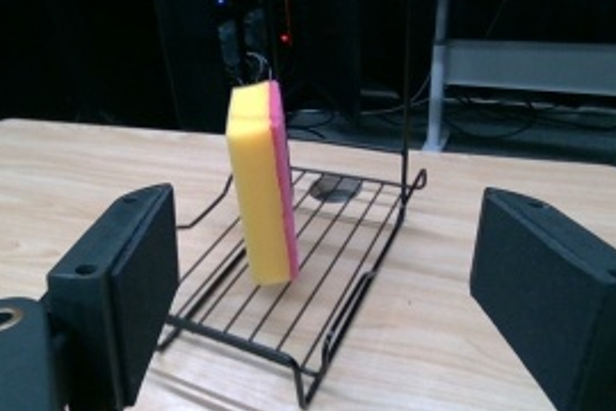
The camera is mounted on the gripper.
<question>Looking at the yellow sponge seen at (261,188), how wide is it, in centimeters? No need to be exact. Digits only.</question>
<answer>3</answer>
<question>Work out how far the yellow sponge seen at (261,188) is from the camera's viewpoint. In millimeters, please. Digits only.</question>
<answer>276</answer>
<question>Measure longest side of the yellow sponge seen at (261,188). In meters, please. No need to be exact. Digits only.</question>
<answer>0.13</answer>
